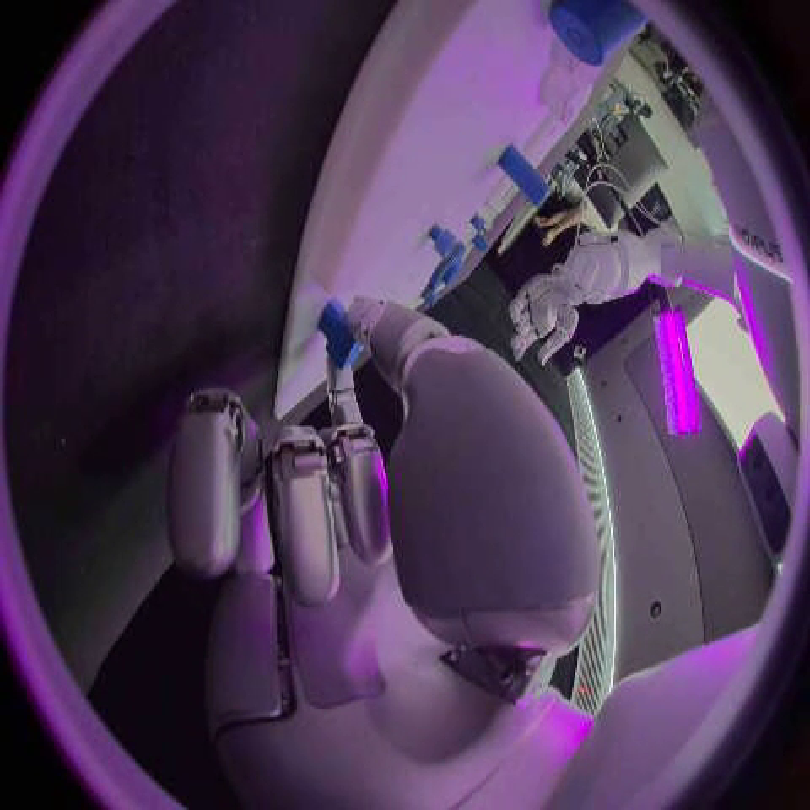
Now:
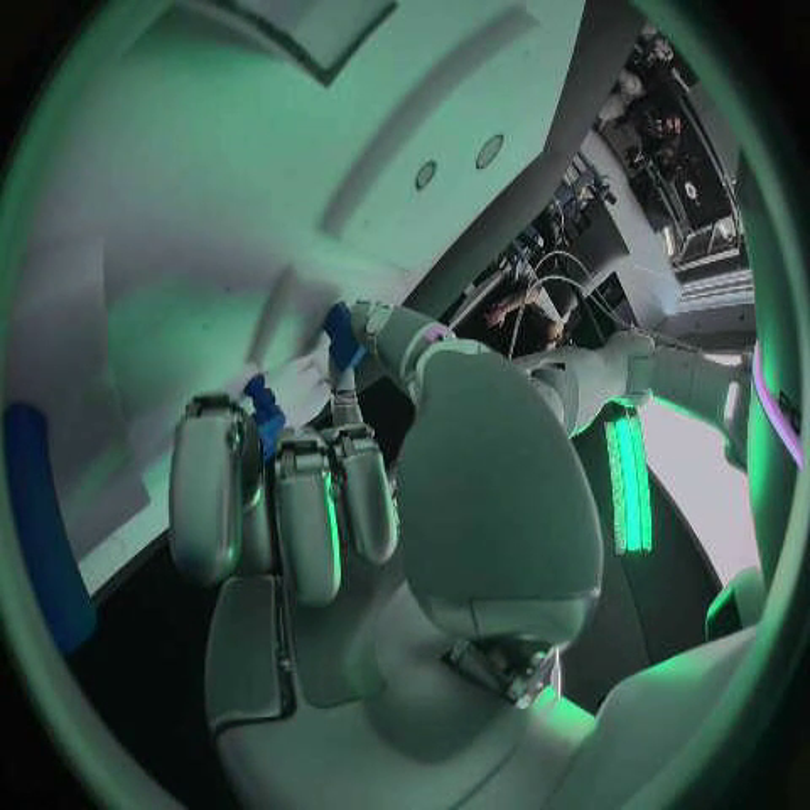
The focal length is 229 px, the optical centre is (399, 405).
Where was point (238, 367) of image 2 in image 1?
[482, 200]
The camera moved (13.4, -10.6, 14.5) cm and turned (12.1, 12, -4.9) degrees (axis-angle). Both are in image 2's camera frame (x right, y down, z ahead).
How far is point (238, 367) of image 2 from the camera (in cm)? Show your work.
Match in image 1: (482, 200)
Lens distortion: too large to triangulate
Depth ≈ 9.6 cm
